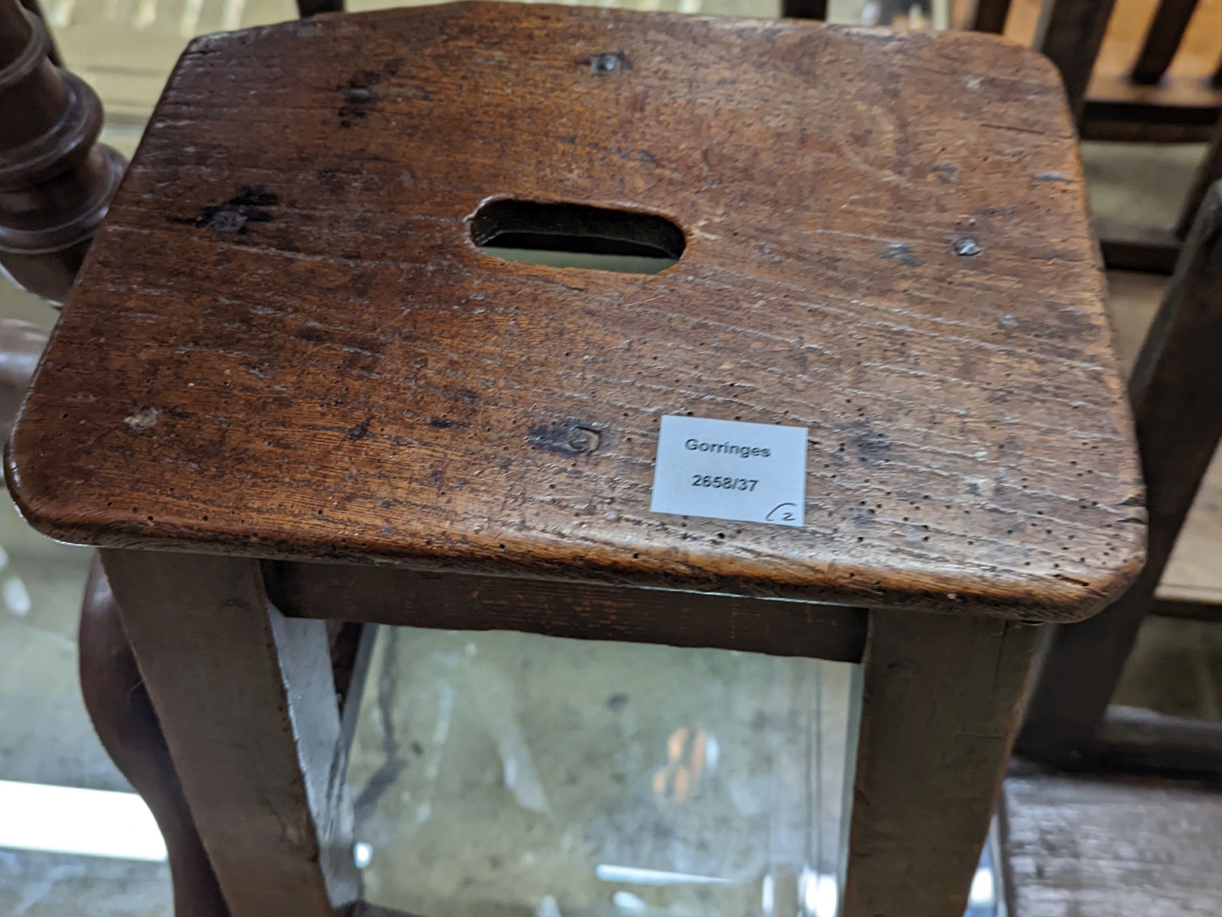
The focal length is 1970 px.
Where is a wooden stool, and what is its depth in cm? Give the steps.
Location: (528, 407)
Endpoints: (27, 407), (1128, 452)
Size in pixels = √((1128 - 27)² + (452 - 407)²) = 1102 px
Actual size ≈ 35.0 cm
Distance = focal length × actual size / size in pixels = 1970 × 35.0 / 1102 = 62.6 cm
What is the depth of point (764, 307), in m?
0.615
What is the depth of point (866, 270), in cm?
62.2
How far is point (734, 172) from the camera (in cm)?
64.6
